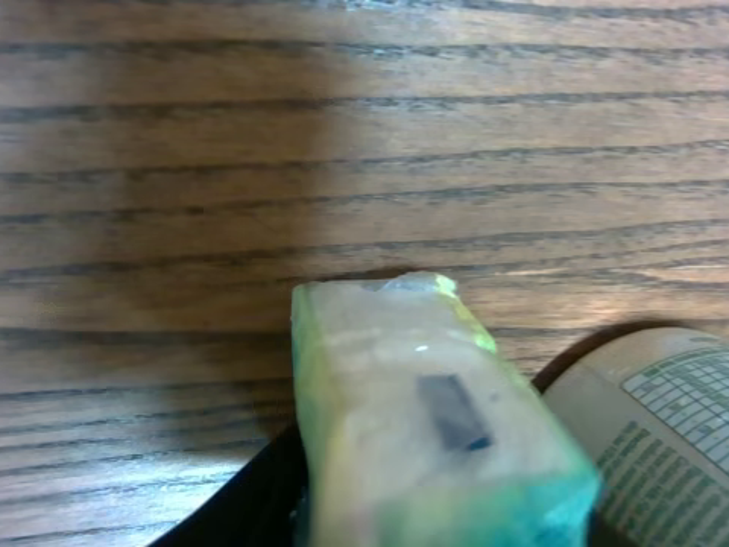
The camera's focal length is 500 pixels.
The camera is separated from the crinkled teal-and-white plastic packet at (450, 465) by 6 cm.
